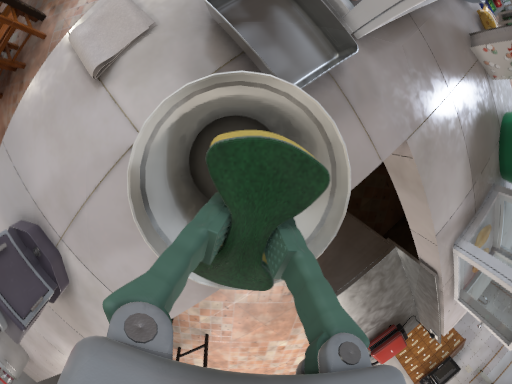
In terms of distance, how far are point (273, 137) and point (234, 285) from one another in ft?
0.324

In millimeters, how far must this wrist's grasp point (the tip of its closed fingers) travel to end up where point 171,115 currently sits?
116

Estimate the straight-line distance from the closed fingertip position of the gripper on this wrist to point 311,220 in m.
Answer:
0.115

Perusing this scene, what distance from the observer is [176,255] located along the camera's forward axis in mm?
75

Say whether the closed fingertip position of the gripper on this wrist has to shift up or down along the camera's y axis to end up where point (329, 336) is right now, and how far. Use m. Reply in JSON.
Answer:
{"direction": "down", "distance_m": 0.037}

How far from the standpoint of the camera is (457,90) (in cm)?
36.8

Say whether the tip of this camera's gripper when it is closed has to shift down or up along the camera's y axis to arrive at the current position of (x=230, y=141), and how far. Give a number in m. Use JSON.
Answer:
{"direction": "up", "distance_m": 0.037}

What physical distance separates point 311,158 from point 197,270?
0.095 m

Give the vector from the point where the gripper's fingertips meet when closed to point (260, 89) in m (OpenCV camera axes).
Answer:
(0.008, -0.107, 0.044)

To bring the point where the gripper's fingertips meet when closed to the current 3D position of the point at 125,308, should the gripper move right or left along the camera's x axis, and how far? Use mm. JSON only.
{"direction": "left", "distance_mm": 32}

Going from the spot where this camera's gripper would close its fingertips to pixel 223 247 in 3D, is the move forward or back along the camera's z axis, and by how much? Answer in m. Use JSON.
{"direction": "back", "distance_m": 0.017}

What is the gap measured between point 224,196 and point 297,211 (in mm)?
37

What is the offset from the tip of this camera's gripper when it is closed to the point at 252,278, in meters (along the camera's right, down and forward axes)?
(0.002, 0.040, -0.005)

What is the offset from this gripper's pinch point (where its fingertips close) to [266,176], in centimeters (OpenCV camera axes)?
(0.9, -2.2, -3.4)

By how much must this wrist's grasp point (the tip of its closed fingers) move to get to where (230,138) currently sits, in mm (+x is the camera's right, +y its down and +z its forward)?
(-7, -40, -38)

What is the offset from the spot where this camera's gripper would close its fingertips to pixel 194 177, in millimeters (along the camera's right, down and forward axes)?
(-99, -40, 219)

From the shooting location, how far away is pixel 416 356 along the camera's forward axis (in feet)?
5.294

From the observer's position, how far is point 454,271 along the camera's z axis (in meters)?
0.538

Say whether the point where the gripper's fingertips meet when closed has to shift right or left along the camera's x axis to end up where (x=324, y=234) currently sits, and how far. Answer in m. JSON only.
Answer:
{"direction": "right", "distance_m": 0.071}

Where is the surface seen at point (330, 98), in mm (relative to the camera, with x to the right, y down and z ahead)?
(134, -168, 348)
